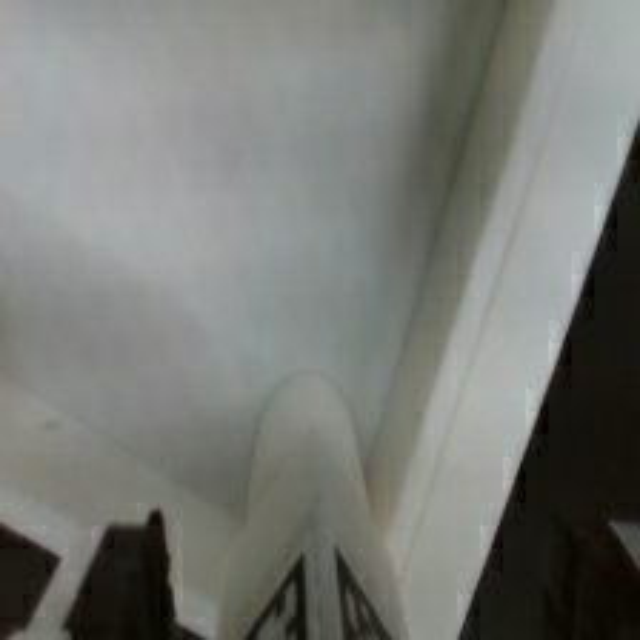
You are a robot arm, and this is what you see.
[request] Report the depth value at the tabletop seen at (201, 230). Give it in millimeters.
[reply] 128
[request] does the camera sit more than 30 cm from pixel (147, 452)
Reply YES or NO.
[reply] NO
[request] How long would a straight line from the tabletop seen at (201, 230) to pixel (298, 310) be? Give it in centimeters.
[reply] 3.1
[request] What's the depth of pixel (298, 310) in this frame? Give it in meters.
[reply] 0.135
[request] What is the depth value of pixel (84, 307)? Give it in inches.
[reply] 5.1
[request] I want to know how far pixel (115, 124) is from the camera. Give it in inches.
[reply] 4.8
